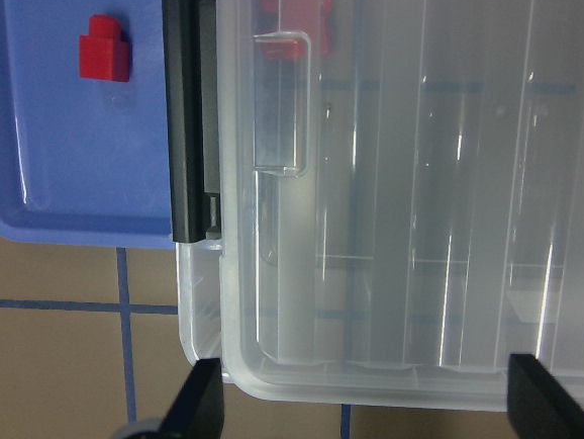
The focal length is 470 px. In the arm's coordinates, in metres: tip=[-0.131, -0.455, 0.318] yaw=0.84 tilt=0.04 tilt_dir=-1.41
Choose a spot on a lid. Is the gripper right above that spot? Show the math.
Lid: at (84, 146)
Where the gripper would land: (348, 210)
Offset right in the picture ≈ -0.260 m
Offset up in the picture ≈ 0.071 m
Picture right, in the arm's axes = (cos(yaw), sin(yaw)) = (cos(0.84), sin(0.84)) = (0.667, 0.745)
Picture up, in the arm's axes = (-sin(yaw), cos(yaw)) = (-0.745, 0.667)
Move = offset right × picture right + offset up × picture up = -0.260 × (0.667, 0.745) + 0.071 × (-0.745, 0.667) = (-0.226, -0.146) m
New position = tip + move = (-0.131, -0.455) + (-0.226, -0.146) = (-0.357, -0.601) m
Distance to move = √((-0.226)² + (-0.146)²) = 0.269 m
Lined up (within 0.02 m)? 0.269 ≥ 0.02, so no
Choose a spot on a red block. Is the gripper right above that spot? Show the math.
Red block: at (104, 55)
Where the gripper would land: (348, 210)
Offset right in the picture ≈ -0.215 m
Offset up in the picture ≈ 0.151 m
Picture right, in the arm's axes = (cos(yaw), sin(yaw)) = (cos(0.84), sin(0.84)) = (0.667, 0.745)
Picture up, in the arm's axes = (-sin(yaw), cos(yaw)) = (-0.745, 0.667)
Move = offset right × picture right + offset up × picture up = -0.215 × (0.667, 0.745) + 0.151 × (-0.745, 0.667) = (-0.256, -0.059) m
New position = tip + move = (-0.131, -0.455) + (-0.256, -0.059) = (-0.387, -0.514) m
Distance to move = √((-0.256)² + (-0.059)²) = 0.263 m
Lined up (within 0.02 m)? 0.263 ≥ 0.02, so no
